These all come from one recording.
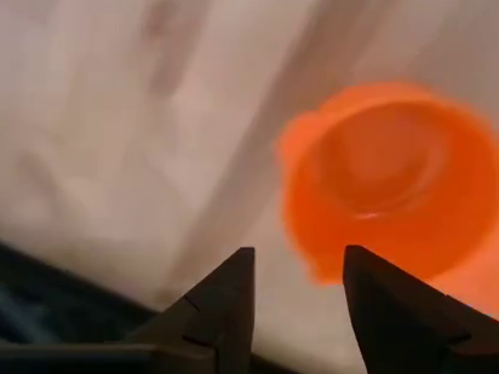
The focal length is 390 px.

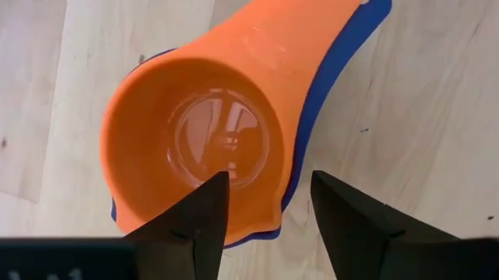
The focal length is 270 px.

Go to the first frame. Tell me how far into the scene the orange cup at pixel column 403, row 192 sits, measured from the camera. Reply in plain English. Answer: Measured from the camera, the orange cup at pixel column 403, row 192 is 17.9 cm away.
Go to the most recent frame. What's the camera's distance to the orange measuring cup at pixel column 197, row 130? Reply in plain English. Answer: Along the camera's viewing axis, the orange measuring cup at pixel column 197, row 130 is 13.2 cm out.
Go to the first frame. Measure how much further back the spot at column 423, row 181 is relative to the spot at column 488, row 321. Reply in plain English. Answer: The spot at column 423, row 181 sits deeper in the scene than the spot at column 488, row 321, by 11.2 cm.
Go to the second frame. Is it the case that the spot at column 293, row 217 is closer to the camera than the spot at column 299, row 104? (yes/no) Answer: No.
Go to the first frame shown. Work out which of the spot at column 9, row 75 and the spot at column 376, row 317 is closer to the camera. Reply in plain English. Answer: Of the spot at column 9, row 75 and the spot at column 376, row 317, the shallower in depth is the spot at column 376, row 317.
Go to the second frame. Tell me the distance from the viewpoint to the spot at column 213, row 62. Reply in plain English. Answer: The z-distance from the camera to the spot at column 213, row 62 is 9.8 cm.
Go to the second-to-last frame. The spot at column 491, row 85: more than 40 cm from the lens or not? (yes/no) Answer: No.
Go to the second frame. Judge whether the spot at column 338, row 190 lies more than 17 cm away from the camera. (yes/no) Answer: No.
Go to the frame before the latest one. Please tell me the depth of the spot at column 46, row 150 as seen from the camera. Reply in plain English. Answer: The spot at column 46, row 150 appears at a camera distance of 20.0 cm.
